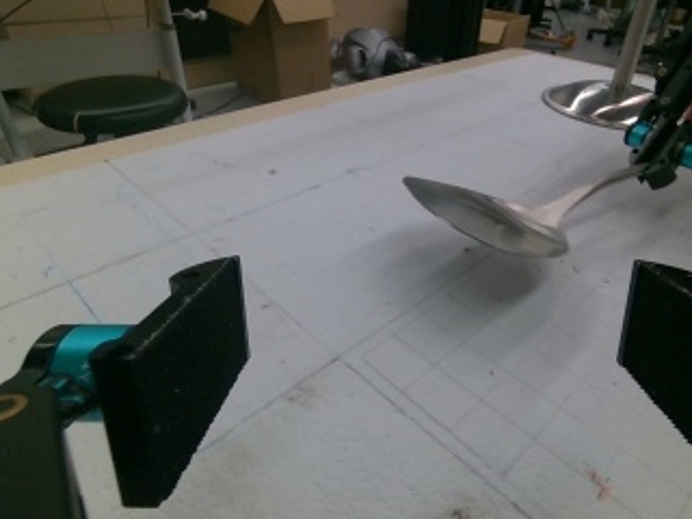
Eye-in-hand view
Estimate the distance from the camera to the surface at (206,111). Reply in plain English.

I'd say 90.3 in.

How much deeper does the surface at (420,111) sit in the image than the surface at (379,158)? Reply in plain English.

I'd say 3.6 in.

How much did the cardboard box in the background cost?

I can't tell the box's price from this photo.

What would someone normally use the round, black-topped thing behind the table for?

Sitting on.

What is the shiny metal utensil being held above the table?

It is a metal spoon.

distance camera the surface at (476,355)
Reply in plain English.

Its depth is about 7.8 in.

What's the depth to the spoon near (491,221)? Reply in plain English.

Around 8.5 in.

